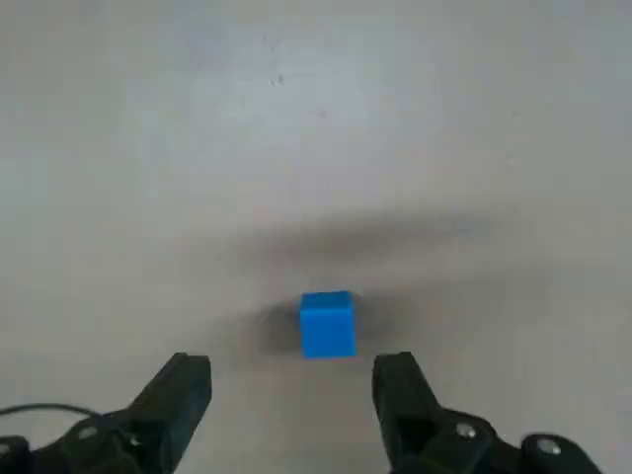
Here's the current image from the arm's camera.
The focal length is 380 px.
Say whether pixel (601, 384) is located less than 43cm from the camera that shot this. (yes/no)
Yes

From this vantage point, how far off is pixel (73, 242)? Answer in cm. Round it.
28cm, roughly.

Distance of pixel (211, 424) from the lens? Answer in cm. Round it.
Depth: 30cm.

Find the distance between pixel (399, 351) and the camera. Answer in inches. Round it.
11in or so.

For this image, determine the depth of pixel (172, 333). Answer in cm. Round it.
29cm or so.

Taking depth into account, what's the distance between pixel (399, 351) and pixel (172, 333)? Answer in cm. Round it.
About 17cm apart.

